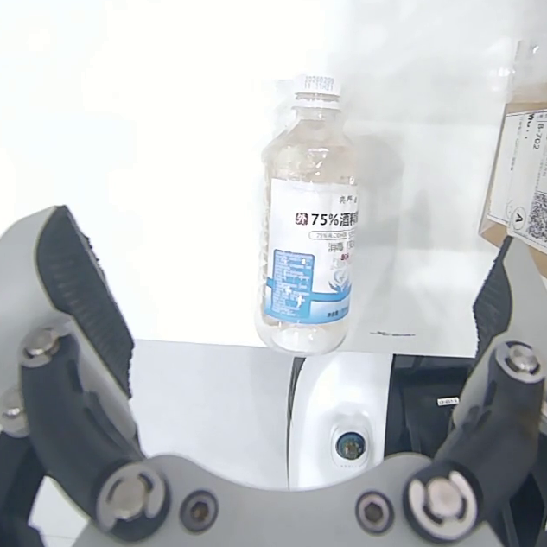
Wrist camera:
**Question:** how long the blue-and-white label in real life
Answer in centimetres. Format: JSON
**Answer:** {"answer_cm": 8.7}

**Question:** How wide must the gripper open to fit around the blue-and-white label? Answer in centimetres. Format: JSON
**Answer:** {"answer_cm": 5.1}

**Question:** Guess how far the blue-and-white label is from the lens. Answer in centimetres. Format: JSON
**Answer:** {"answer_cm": 24.6}

